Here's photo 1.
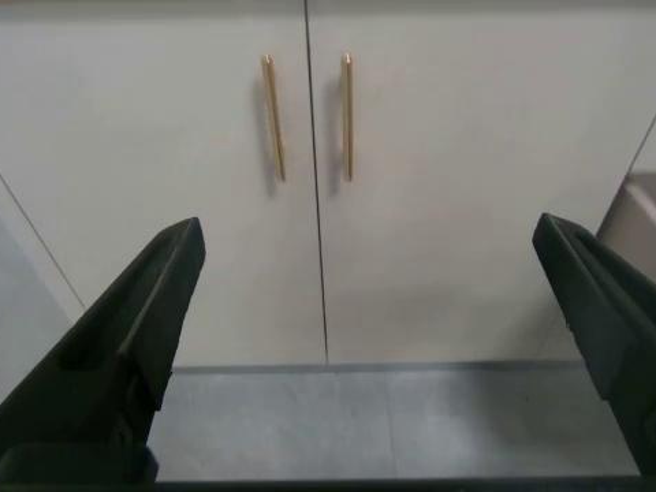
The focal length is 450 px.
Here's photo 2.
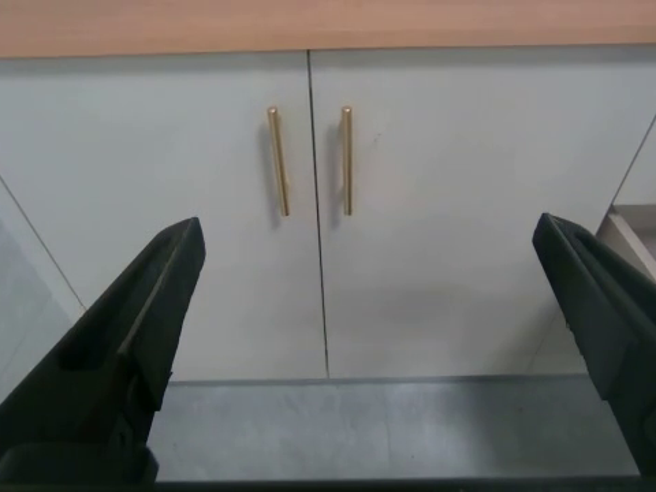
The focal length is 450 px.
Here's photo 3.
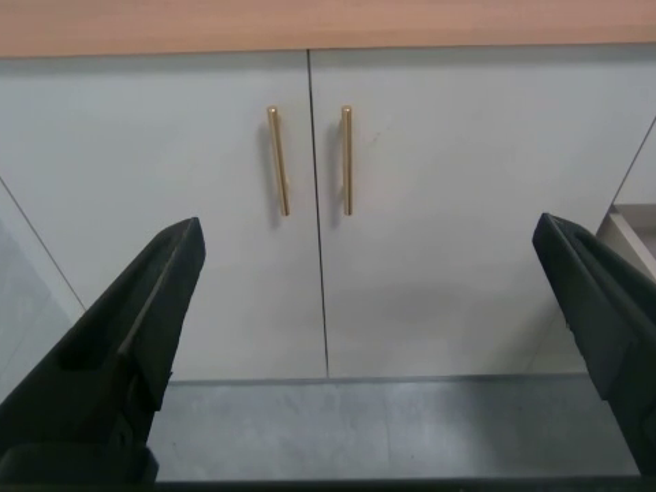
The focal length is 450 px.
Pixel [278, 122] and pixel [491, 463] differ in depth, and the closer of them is pixel [278, 122].
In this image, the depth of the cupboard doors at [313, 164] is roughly 21 in.
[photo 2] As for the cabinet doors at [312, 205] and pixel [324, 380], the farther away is pixel [324, 380].
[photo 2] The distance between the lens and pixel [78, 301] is 28 in.
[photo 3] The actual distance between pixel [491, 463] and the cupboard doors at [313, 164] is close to 28 in.
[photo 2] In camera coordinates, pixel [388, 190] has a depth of 22 in.
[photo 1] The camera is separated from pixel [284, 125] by 19 in.
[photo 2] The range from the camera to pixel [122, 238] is 24 in.
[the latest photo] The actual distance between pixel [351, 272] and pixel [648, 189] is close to 16 in.
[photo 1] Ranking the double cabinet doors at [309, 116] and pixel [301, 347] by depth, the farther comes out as pixel [301, 347].
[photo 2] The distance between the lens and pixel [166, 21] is 17 in.
